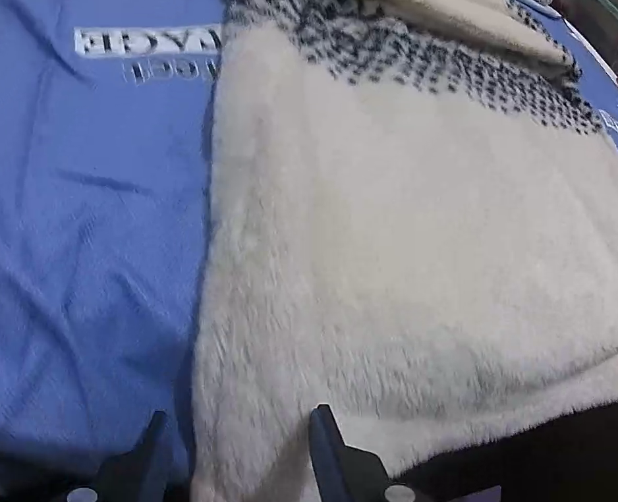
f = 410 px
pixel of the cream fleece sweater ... (402, 241)
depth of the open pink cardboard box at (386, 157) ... Not in view
